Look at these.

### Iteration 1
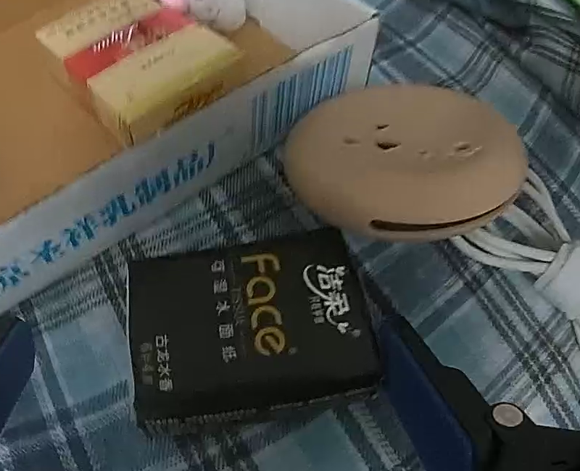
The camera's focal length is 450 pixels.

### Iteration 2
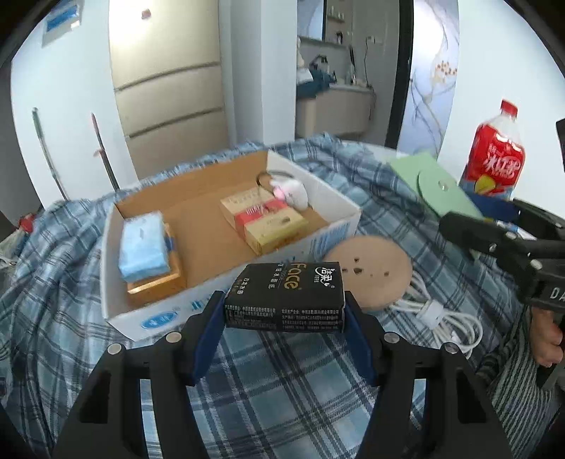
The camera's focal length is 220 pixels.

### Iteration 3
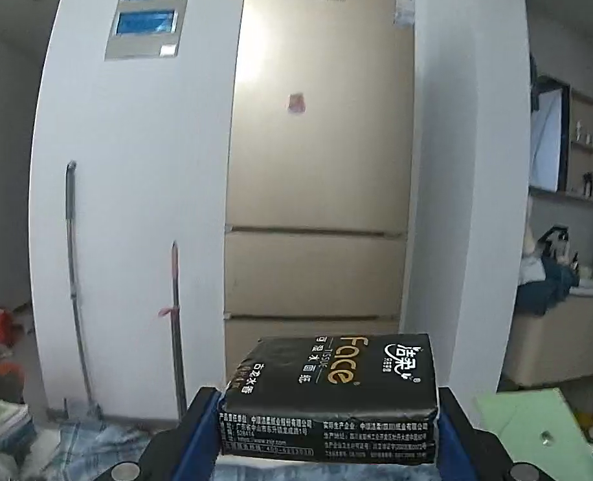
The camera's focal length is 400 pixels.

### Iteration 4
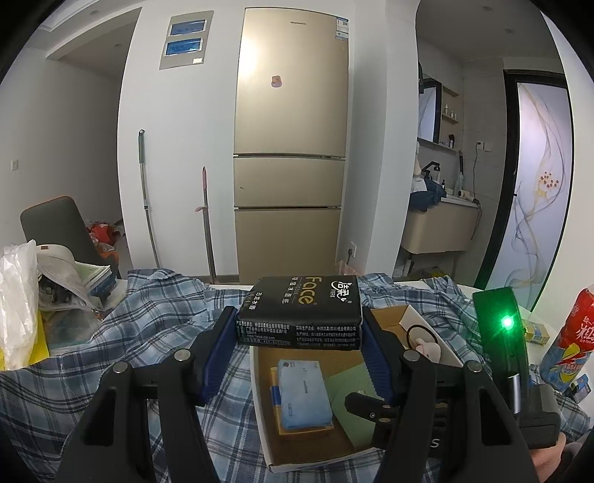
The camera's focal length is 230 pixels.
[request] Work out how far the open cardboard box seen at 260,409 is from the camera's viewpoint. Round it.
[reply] 0.16 metres.
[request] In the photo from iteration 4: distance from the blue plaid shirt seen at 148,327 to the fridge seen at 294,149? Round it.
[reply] 0.92 metres.
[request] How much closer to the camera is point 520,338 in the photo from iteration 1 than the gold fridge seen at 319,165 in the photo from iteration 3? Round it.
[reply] 0.95 metres.
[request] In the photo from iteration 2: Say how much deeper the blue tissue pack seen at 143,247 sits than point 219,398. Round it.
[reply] 0.04 metres.
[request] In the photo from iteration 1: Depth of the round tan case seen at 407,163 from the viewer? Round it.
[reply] 0.12 metres.
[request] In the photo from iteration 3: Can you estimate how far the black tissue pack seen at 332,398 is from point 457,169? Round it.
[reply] 1.40 metres.
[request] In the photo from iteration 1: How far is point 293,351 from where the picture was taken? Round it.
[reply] 0.11 metres.
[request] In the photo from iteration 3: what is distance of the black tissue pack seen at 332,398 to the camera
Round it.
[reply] 0.10 metres.
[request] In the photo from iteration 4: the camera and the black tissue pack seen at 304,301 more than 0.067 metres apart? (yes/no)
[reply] Yes.
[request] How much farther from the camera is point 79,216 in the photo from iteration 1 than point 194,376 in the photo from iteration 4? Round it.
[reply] 0.05 metres.
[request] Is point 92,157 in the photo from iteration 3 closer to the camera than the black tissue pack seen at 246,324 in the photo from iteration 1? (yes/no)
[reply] No.
